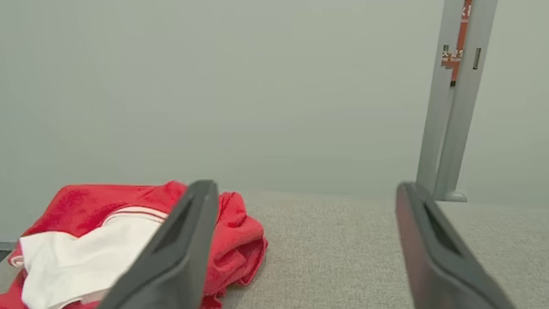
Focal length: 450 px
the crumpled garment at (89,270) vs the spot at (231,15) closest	crumpled garment at (89,270)
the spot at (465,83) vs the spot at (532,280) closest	spot at (532,280)
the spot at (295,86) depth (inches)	29.8
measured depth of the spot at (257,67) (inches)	29.5
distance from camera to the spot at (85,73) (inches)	30.4
